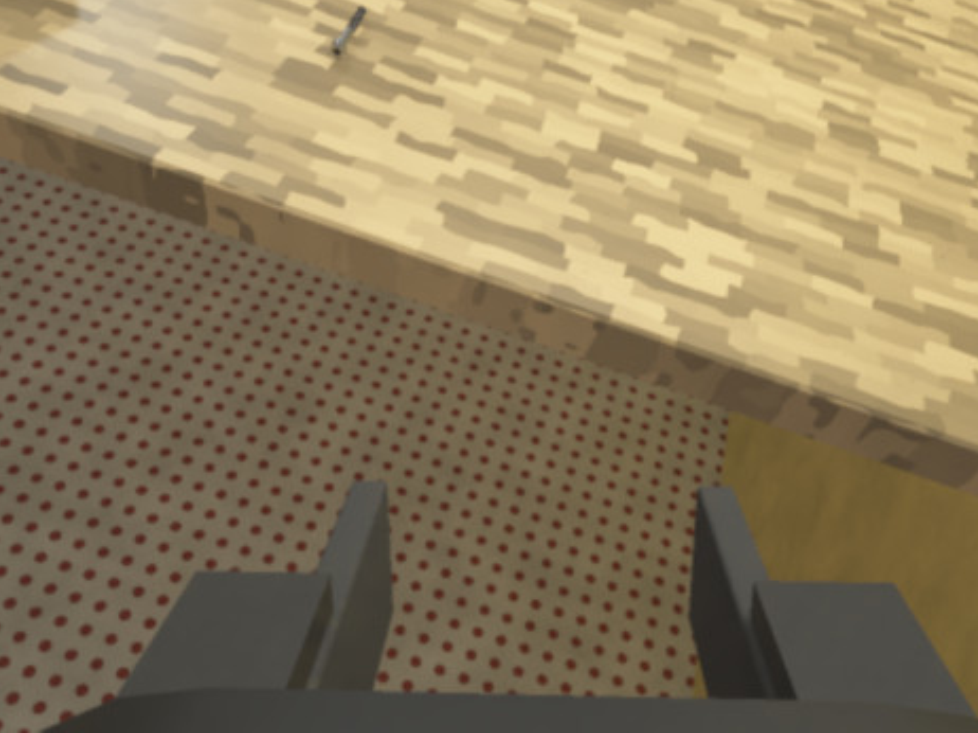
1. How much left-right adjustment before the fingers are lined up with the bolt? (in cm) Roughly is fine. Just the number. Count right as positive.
-10
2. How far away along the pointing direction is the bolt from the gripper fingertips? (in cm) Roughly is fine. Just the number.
36
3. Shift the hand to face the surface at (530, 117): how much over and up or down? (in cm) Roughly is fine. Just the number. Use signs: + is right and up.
(-1, +3)
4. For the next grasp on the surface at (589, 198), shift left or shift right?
right
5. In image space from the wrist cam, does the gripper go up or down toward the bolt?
up
